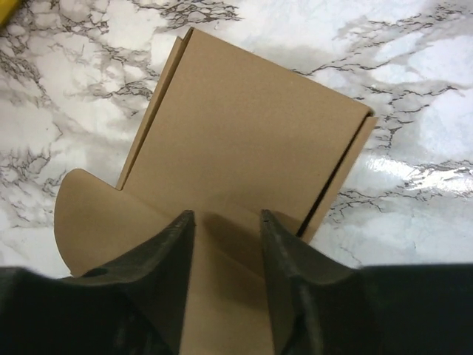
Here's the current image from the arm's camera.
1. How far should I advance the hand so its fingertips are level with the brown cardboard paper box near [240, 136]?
3.3 cm
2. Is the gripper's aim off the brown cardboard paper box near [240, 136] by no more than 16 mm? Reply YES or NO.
NO
